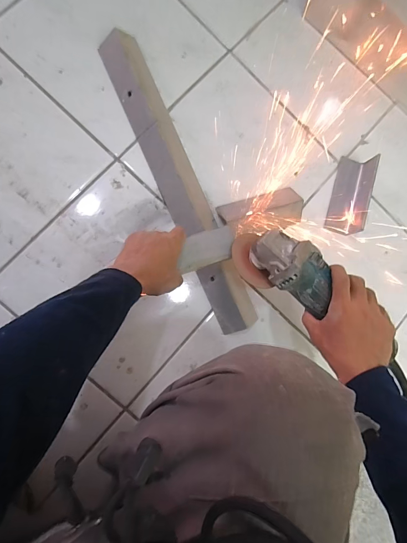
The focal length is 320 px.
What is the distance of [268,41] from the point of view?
1.994 ft

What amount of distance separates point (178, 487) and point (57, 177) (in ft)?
1.65

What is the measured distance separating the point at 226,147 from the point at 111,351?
16.31 inches

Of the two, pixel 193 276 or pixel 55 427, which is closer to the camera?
pixel 55 427

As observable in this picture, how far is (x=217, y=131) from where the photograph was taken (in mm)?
589

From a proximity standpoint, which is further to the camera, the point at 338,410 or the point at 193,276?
the point at 193,276

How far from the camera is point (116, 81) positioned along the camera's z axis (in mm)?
554

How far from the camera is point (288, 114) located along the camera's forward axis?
24.05 inches

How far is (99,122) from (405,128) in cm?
60.7

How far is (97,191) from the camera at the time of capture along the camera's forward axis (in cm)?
54.8

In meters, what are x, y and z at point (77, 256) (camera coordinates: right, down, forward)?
(-0.210, -0.025, 0.531)

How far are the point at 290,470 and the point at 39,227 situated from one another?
0.52 meters

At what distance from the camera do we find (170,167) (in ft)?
1.76

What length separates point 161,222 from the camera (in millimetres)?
559

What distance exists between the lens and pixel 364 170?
2.062 feet

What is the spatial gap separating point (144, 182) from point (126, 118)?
117 mm

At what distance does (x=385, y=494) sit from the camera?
1.175 feet

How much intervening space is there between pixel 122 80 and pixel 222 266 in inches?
14.19

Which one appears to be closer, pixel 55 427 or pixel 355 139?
pixel 55 427

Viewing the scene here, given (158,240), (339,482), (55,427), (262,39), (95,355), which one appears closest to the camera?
(339,482)

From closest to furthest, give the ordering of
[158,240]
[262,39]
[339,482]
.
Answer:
[339,482] → [158,240] → [262,39]

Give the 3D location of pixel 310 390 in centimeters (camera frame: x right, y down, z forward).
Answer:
(6.4, 7.1, 19.0)

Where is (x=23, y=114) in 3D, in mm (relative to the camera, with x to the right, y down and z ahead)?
(-299, -262, 530)
